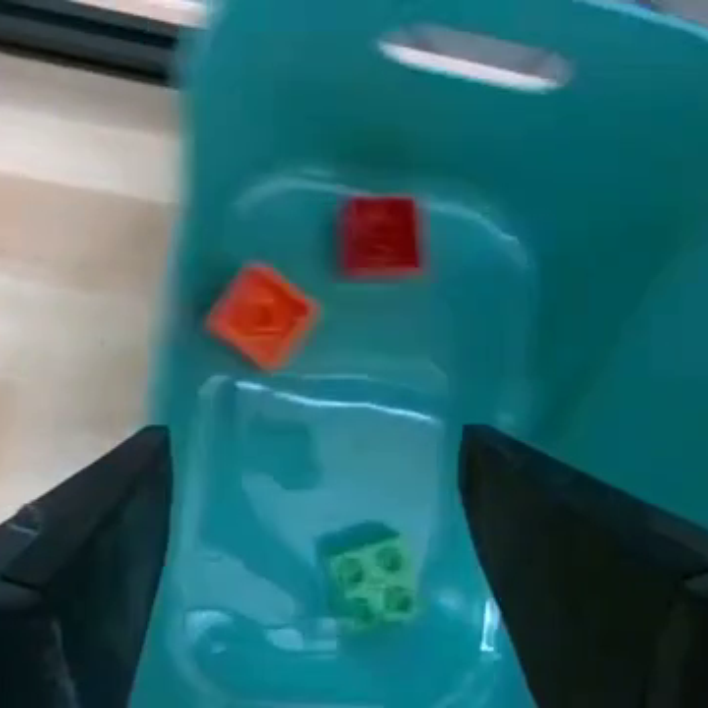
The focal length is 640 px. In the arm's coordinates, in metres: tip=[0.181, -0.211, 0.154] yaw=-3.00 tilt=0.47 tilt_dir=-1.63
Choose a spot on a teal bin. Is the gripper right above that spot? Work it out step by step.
Teal bin: at (667, 295)
Where the gripper would land: (255, 432)
Offset right in the image ≈ 0.143 m
Offset up in the image ≈ 0.050 m
Image right, in the arm's axes = (cos(yaw), sin(yaw)) = (cos(-3.00), sin(-3.00)) = (-0.990, -0.141)
Image up, in the arm's axes = (-sin(yaw), cos(yaw)) = (0.141, -0.990)
Move = offset right × image right + offset up × image up = 0.143 × (-0.990, -0.141) + 0.050 × (0.141, -0.990) = (-0.135, -0.070) m
Goal = tip + move = (0.181, -0.211) + (-0.135, -0.070) = (0.046, -0.281) m
Distance to move = √((-0.135)² + (-0.070)²) = 0.152 m
Lined up (within 0.02 m)? 0.152 ≥ 0.02, so no
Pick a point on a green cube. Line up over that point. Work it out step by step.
Green cube: at (362, 571)
Where the gripper would land: (255, 432)
Offset right in the image ≈ 0.046 m
Offset up in the image ≈ -0.059 m
Image right, in the arm's axes = (cos(yaw), sin(yaw)) = (cos(-3.00), sin(-3.00)) = (-0.990, -0.141)
Image up, in the arm's axes = (-sin(yaw), cos(yaw)) = (0.141, -0.990)
Move = offset right × image right + offset up × image up = 0.046 × (-0.990, -0.141) + (-0.059) × (0.141, -0.990) = (-0.054, 0.052) m
Goal = tip + move = (0.181, -0.211) + (-0.054, 0.052) = (0.127, -0.159) m
Distance to move = √((-0.054)² + 0.052²) = 0.075 m
Lined up before the move (within 0.02 m)? 0.075 ≥ 0.02, so no
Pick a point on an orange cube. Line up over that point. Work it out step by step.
Orange cube: at (262, 311)
Where the gripper would land: (255, 432)
Offset right in the image ≈ 0.001 m
Offset up in the image ≈ 0.050 m
Image right, in the arm's axes = (cos(yaw), sin(yaw)) = (cos(-3.00), sin(-3.00)) = (-0.990, -0.141)
Image up, in the arm's axes = (-sin(yaw), cos(yaw)) = (0.141, -0.990)
Move = offset right × image right + offset up × image up = 0.001 × (-0.990, -0.141) + 0.050 × (0.141, -0.990) = (0.006, -0.050) m
Goal = tip + move = (0.181, -0.211) + (0.006, -0.050) = (0.187, -0.261) m
Distance to move = √(0.006² + (-0.050)²) = 0.050 m
Lined up before the move (within 0.02 m)? 0.050 ≥ 0.02, so no
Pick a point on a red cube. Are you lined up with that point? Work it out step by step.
Red cube: at (378, 235)
Where the gripper would land: (255, 432)
Offset right in the image ≈ 0.050 m
Offset up in the image ≈ 0.084 m
Image right, in the arm's axes = (cos(yaw), sin(yaw)) = (cos(-3.00), sin(-3.00)) = (-0.990, -0.141)
Image up, in the arm's axes = (-sin(yaw), cos(yaw)) = (0.141, -0.990)
Move = offset right × image right + offset up × image up = 0.050 × (-0.990, -0.141) + 0.084 × (0.141, -0.990) = (-0.038, -0.090) m
Goal = tip + move = (0.181, -0.211) + (-0.038, -0.090) = (0.143, -0.301) m
Distance to move = √((-0.038)² + (-0.090)²) = 0.098 m
Lined up (within 0.02 m)? 0.098 ≥ 0.02, so no
